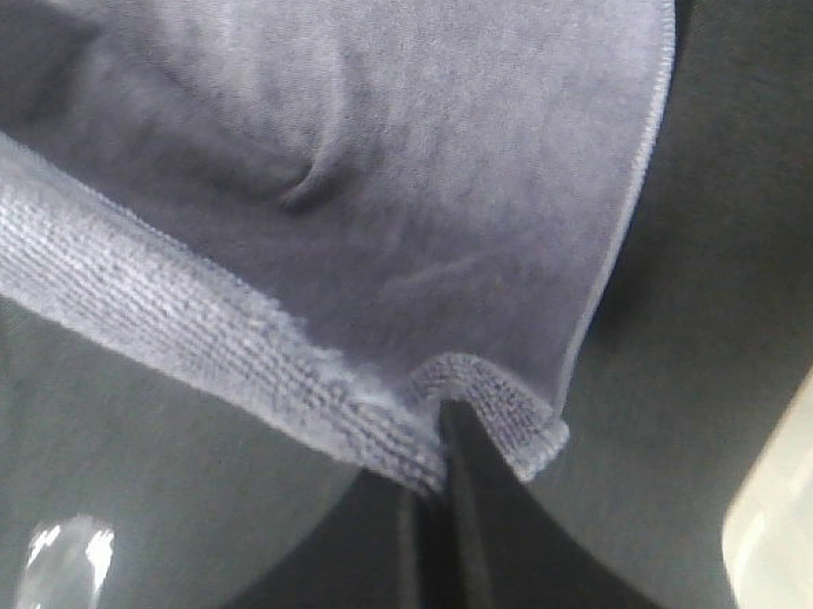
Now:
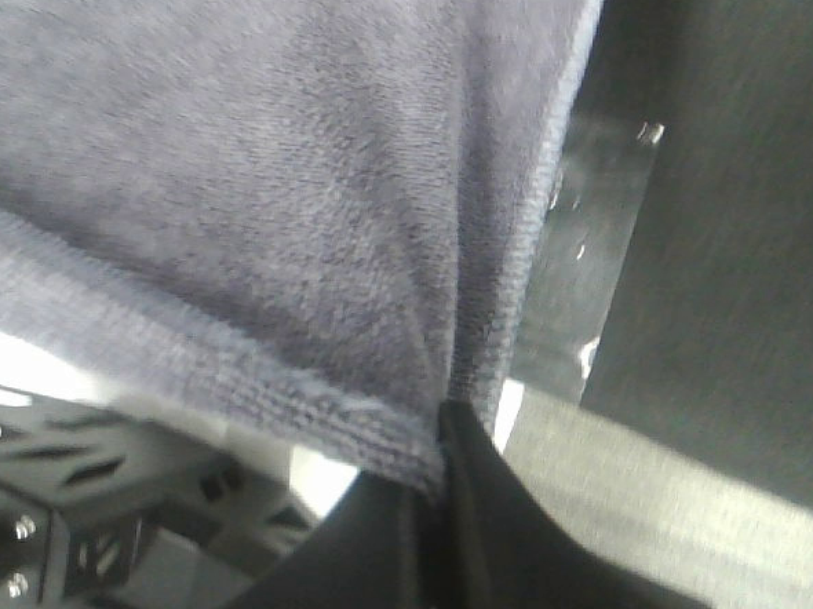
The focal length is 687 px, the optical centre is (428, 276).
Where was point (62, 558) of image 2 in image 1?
out of view
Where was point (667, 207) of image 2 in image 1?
out of view
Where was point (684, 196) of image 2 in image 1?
out of view
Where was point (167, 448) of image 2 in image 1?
out of view
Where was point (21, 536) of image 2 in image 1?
out of view
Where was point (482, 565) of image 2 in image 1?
on the gripper
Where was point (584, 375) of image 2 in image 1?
out of view
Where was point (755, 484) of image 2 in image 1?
out of view
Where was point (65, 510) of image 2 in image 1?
out of view
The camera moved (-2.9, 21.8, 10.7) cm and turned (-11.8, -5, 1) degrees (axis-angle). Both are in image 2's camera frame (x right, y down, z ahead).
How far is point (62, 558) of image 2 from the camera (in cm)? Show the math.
Match in image 1: out of view, so can't triangulate
Depth by eye ≈ 35.0 cm
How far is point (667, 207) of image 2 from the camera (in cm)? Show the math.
Match in image 1: out of view, so can't triangulate
Depth by eye ≈ 27.1 cm
